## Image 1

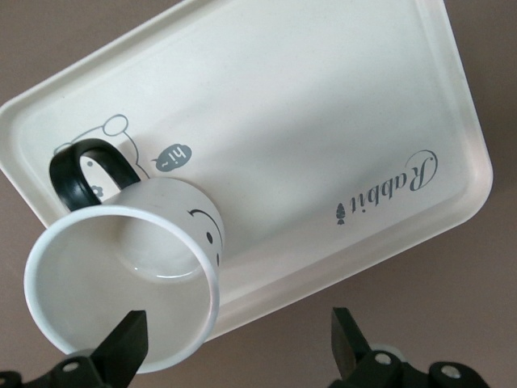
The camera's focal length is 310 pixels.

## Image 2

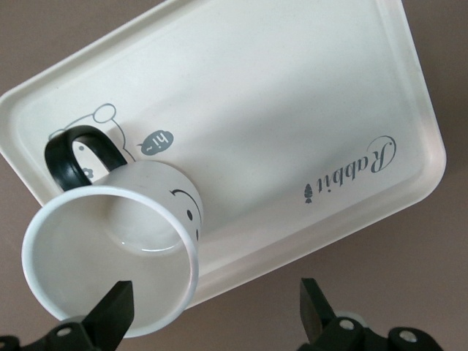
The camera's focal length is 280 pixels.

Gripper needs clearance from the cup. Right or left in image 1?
right
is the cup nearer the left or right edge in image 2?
left
